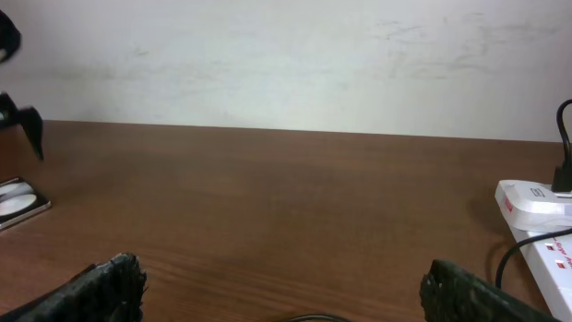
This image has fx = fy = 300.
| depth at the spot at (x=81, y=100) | 79 centimeters |
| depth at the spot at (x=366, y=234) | 36 centimeters |
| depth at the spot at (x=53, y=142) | 69 centimeters |
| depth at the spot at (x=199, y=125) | 72 centimeters |
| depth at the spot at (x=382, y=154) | 53 centimeters |
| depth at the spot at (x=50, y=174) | 55 centimeters |
